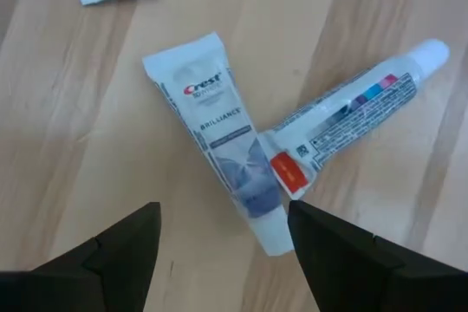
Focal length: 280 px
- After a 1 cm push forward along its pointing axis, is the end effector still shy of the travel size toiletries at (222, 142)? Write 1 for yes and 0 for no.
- 1
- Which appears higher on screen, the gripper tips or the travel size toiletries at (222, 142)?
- The travel size toiletries at (222, 142)
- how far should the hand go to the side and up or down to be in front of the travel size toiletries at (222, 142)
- Left: 0 cm, up: 2 cm
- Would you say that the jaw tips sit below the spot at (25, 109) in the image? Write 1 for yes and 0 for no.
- 1
